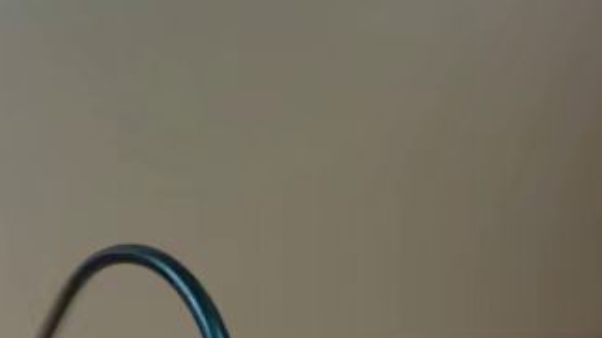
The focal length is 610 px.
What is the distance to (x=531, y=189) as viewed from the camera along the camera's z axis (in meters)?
0.58

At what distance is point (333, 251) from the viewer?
57.5cm

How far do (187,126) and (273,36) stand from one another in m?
0.10

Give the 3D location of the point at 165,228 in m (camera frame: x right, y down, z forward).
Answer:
(-0.124, 0.054, 0.540)

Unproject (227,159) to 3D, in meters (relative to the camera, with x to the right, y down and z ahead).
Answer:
(-0.065, -0.008, 0.521)

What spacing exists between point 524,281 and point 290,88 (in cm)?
31.2

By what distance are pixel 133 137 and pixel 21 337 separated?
0.805 ft

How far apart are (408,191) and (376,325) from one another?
0.15 metres

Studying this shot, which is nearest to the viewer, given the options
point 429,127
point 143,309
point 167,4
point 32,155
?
point 167,4

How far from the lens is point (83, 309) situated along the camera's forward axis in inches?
22.17

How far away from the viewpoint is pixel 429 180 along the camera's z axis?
1.826ft

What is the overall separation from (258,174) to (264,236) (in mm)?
63

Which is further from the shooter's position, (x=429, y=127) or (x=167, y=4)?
(x=429, y=127)

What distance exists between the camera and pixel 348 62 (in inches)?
19.71

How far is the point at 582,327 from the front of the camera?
26.09 inches

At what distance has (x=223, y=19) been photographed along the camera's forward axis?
47.2 centimetres

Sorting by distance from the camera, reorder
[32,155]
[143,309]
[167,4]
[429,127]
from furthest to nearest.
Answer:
1. [143,309]
2. [429,127]
3. [32,155]
4. [167,4]

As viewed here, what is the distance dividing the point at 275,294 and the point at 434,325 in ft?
0.56

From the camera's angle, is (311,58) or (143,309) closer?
(311,58)

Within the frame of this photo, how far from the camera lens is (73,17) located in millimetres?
456

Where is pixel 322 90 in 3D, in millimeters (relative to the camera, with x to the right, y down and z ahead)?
(16, -64, 507)

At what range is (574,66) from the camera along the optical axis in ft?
1.73

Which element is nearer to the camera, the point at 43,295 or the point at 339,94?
the point at 339,94
